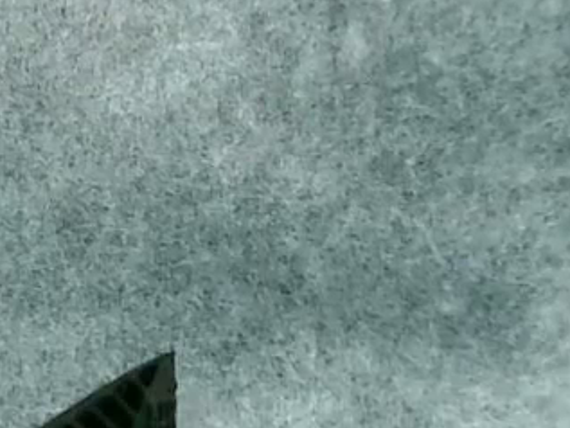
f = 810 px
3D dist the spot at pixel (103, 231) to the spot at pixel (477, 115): 7.9 cm
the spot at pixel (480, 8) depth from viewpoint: 15.1 cm
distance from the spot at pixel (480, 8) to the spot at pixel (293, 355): 7.3 cm
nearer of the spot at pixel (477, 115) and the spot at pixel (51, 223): the spot at pixel (477, 115)
